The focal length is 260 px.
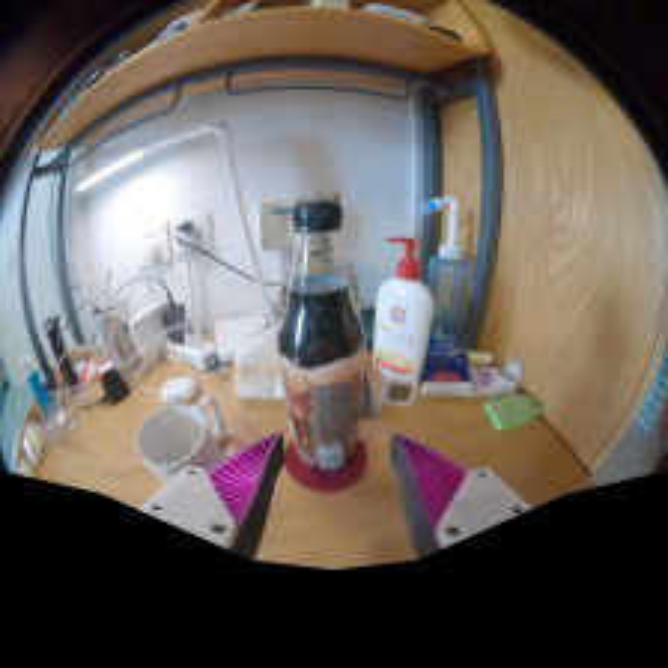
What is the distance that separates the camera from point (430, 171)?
419 millimetres

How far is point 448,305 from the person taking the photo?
388 mm

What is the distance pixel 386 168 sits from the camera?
449 millimetres

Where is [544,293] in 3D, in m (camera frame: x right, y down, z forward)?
(0.282, -0.053, 0.263)

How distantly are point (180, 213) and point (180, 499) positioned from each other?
499 millimetres

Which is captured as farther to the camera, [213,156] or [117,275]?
[117,275]

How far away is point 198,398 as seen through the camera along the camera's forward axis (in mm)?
332

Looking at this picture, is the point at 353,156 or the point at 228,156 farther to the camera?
the point at 353,156

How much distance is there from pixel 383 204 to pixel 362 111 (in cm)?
21.5

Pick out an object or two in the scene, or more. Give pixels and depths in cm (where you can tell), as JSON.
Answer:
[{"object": "wall socket", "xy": [186, 237]}, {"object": "wooden desk", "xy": [335, 523], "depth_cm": 19.0}, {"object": "dark bottle", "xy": [320, 335], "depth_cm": 15.5}, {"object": "round red coaster", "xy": [326, 478], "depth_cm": 23.2}, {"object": "white cup", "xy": [177, 436], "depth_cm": 23.3}, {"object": "wooden shelf", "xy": [299, 43]}]

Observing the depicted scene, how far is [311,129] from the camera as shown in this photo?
0.380m

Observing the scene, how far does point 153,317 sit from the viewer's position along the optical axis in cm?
37.7

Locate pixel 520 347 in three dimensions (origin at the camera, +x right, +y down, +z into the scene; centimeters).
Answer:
(28.1, 2.3, 32.2)

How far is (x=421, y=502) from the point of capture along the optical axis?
0.076 meters

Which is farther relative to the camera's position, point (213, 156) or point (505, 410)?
point (213, 156)

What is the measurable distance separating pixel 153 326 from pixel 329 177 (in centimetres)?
42.8

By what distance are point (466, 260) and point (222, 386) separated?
0.460 meters

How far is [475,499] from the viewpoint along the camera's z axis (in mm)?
69
